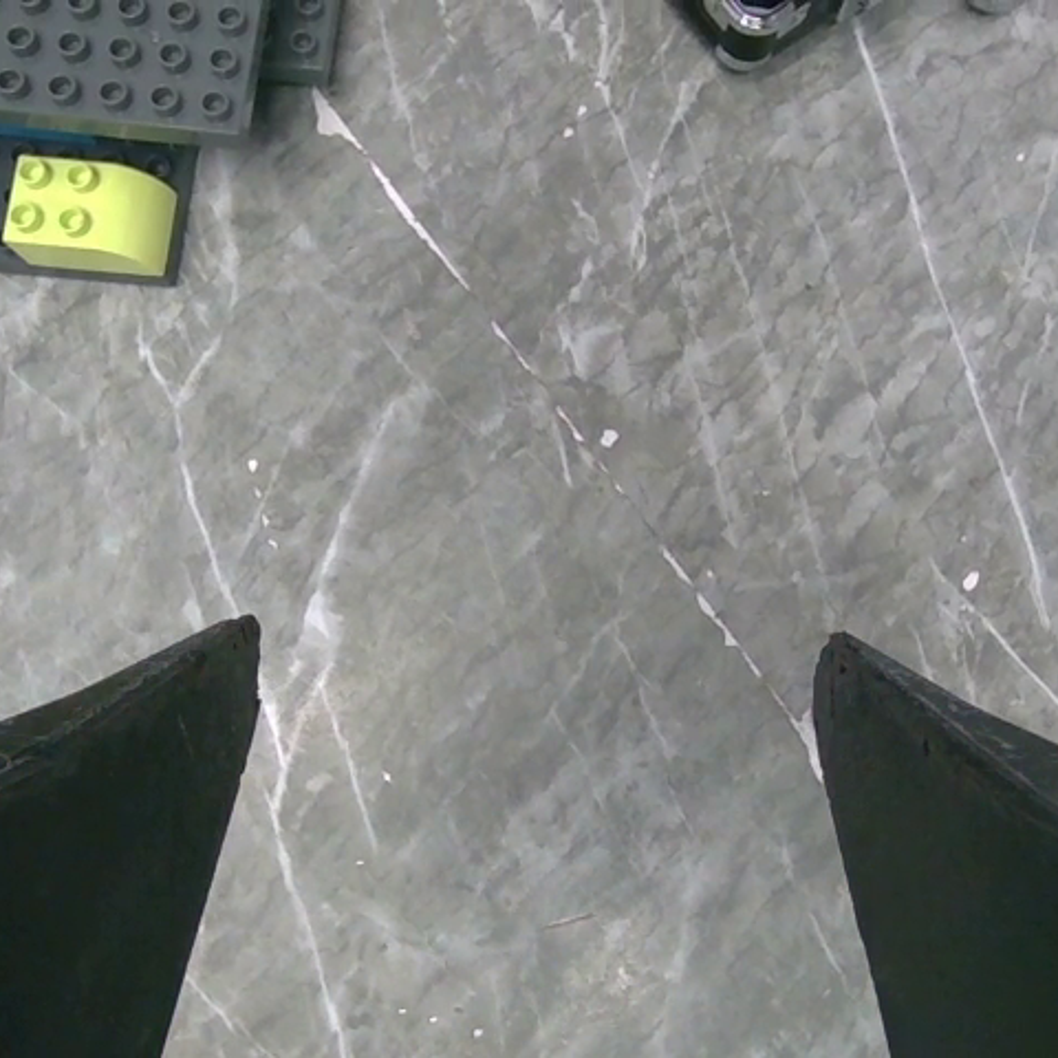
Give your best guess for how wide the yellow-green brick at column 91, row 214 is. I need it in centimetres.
The yellow-green brick at column 91, row 214: about 3.8 centimetres.
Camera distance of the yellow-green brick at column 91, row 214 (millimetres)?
Close to 320 millimetres.
